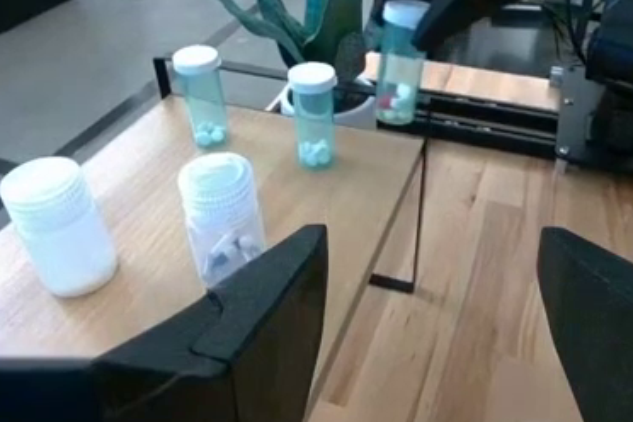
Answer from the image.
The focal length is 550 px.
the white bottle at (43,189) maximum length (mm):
65
